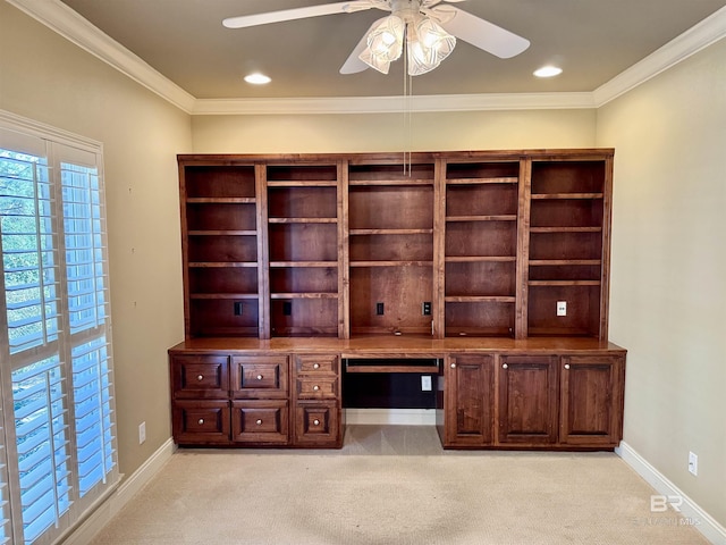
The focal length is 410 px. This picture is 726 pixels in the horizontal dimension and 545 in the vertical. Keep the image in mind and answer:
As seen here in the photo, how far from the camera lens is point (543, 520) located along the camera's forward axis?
238 cm

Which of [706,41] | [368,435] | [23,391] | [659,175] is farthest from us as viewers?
[368,435]

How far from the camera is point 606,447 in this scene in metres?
3.09

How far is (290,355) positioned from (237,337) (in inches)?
25.7

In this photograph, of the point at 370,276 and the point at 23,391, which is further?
the point at 370,276

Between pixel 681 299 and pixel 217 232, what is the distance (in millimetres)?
3239

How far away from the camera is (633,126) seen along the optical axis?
2.93 m

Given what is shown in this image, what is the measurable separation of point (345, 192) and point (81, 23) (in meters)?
1.89

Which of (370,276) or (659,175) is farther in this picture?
(370,276)

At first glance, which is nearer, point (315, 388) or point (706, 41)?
point (706, 41)

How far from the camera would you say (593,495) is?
2609 millimetres

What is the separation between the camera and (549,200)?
349 cm

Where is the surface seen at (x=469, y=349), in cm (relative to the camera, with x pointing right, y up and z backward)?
(79, -57, -309)

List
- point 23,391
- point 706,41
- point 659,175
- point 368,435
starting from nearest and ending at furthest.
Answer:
1. point 23,391
2. point 706,41
3. point 659,175
4. point 368,435

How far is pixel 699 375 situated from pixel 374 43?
96.4 inches

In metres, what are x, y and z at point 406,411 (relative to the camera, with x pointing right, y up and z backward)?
(0.39, -1.24, -3.68)

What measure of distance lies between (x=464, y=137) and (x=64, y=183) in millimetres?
2834

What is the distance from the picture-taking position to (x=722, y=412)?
2.15 m

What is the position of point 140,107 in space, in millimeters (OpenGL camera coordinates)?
(-1488, 1102, -2758)

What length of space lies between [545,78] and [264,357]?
9.62 feet

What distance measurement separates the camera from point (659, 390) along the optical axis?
2648mm

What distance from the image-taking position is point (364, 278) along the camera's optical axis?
3.65 metres

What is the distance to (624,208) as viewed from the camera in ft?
10.0
